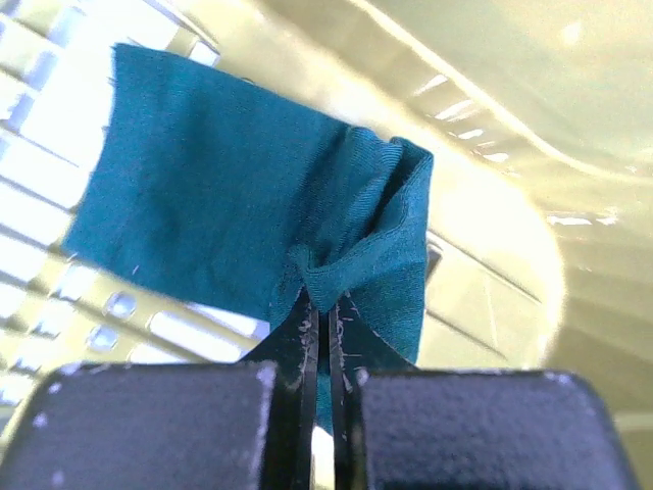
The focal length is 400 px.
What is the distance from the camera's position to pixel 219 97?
0.476ft

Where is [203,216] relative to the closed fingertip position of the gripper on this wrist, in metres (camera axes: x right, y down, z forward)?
(-0.044, -0.028, 0.002)

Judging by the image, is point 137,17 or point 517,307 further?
point 517,307

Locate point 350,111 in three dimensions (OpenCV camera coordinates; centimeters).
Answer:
(1.1, -5.3, 15.9)

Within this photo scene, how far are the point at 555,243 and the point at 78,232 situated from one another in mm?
201

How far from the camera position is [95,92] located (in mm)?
141

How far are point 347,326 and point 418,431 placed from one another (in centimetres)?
7.2

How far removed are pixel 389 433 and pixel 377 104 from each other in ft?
0.485

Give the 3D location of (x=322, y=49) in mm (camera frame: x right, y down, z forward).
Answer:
(0, -74, 152)

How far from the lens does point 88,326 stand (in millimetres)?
151

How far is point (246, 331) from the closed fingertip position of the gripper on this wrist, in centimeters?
3.8

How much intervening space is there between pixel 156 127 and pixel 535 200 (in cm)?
15.8

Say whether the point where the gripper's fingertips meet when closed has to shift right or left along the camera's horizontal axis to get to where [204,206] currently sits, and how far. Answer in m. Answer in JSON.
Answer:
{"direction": "left", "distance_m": 0.043}

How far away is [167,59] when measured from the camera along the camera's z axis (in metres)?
0.140

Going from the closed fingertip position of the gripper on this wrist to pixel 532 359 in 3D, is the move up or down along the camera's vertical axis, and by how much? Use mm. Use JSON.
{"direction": "down", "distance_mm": 38}

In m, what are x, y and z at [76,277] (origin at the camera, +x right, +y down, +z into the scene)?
(-0.092, 0.012, 0.147)

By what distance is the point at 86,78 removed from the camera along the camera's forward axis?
140 mm

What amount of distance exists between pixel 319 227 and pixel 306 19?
0.076 metres

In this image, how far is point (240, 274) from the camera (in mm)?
155

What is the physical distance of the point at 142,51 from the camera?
0.140m

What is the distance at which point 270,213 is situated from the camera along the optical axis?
15.5 centimetres

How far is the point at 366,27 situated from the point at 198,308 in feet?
0.397

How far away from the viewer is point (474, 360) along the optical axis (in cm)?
18.4
